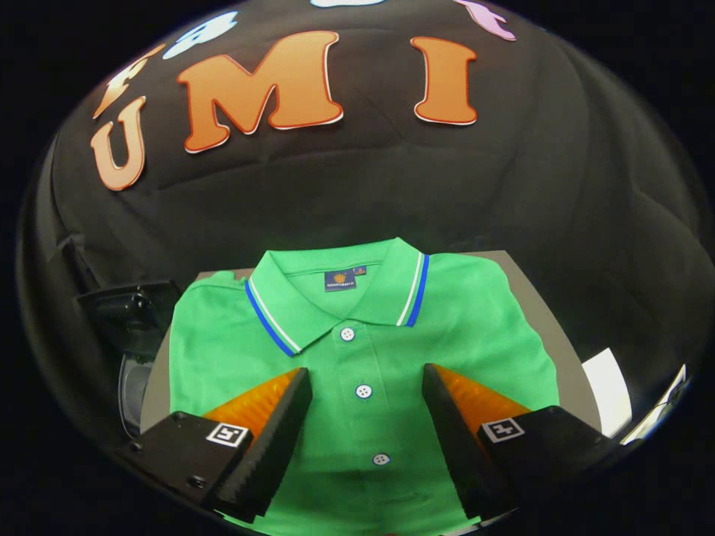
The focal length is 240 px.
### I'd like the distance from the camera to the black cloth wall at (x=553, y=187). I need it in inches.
22 inches.

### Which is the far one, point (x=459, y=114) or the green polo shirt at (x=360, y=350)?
Point (x=459, y=114).

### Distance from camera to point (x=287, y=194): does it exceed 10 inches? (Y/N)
Y.

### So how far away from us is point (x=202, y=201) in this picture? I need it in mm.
531 millimetres.

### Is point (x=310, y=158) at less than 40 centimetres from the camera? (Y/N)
N.

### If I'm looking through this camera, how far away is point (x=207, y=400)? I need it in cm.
12 centimetres.

